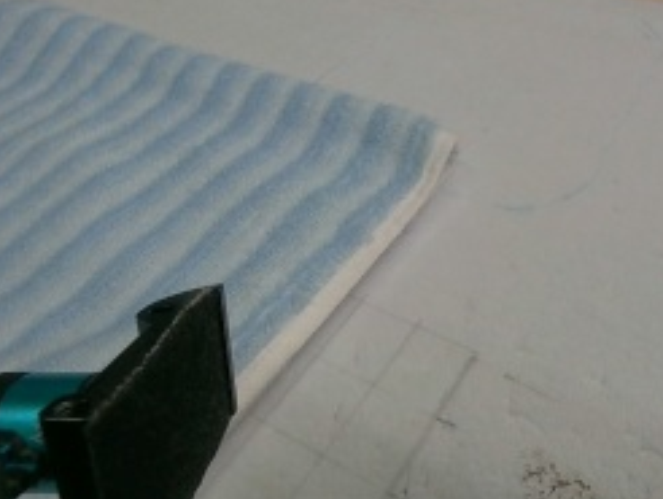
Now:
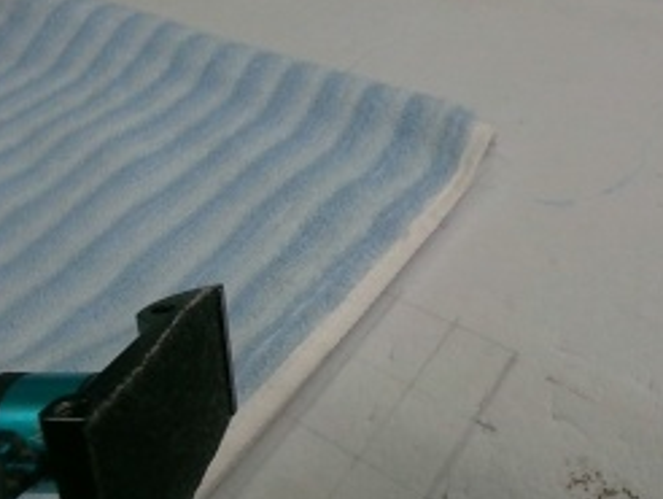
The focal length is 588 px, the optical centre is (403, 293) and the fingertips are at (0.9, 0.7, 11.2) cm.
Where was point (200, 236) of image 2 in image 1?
[169, 242]
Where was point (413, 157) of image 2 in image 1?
[378, 165]
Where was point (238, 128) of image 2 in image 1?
[207, 137]
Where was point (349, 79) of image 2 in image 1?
[316, 90]
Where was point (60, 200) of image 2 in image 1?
[29, 209]
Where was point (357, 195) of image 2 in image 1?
[323, 202]
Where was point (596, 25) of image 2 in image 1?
[557, 38]
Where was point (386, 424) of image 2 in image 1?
[350, 423]
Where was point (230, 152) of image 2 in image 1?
[199, 161]
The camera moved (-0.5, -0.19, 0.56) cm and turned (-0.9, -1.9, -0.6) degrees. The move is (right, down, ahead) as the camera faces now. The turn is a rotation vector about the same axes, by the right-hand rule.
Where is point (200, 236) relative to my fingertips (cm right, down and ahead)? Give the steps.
In image 1: (169, 242)
Lens distortion: small
Corrected for the turn = (169, 242) rotated by (0.9, 1.9, 0.6) degrees = (192, 231)
Disparity in x = 192 − 200 = -8 px, too small to triangulate
Estimated depth ≈ 19.4 cm
Right of the camera = (x − centre x) × depth ÷ focal length = (200 − 403) × 19.4 ÷ 588 = -6.7 cm
Down from the camera = (y − centre y) × depth ÷ focal length = (236 − 293) × 19.4 ÷ 588 = -1.9 cm
From the fingertips = (right, down, depth) − fingertips = (-6.7, -1.9, 19.4) − (0.9, 0.7, 11.2) = (-7.6, -2.6, 8.2) cm
Would the fingertips close on that exact spot? no
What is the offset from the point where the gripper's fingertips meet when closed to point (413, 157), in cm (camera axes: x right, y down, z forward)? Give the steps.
In image 1: (378, 165)
Lens distortion: small
Corrected for the turn = (378, 165) rotated by (0.9, 1.9, 0.6) degrees = (399, 155)
Disparity in x = 399 − 413 = -14 px
Pixels from centre = 399 − 403 = -4 px
Depth = (focal length × move right − pixels from centre × move ahead) ÷ disparity = (588 × (-0.5) − (-4) × 0.56) ÷ (-14) = (-294 − (-2.24)) ÷ (-14) = -291.76 ÷ (-14) = 20.8 cm
Right of the camera = (x − centre x) × depth ÷ focal length = (413 − 403) × 20.8 ÷ 588 = 0.4 cm
Down from the camera = (y − centre y) × depth ÷ focal length = (157 − 293) × 20.8 ÷ 588 = -4.8 cm
From the fingertips = (right, down, depth) − fingertips = (0.4, -4.8, 20.8) − (0.9, 0.7, 11.2) = (-0.5, -5.5, 9.6) cm
Would the fingertips close on that exact spot? no
